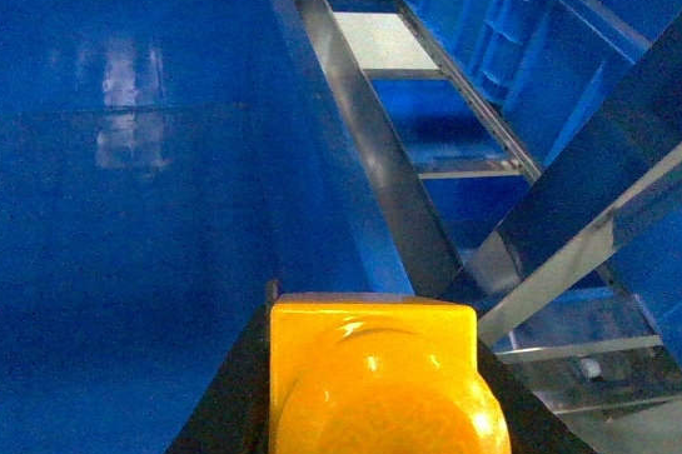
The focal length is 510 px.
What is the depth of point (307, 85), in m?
0.310
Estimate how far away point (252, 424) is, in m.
0.071
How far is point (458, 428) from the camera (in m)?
0.060
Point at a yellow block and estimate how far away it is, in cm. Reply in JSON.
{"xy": [374, 394], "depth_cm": 6.1}
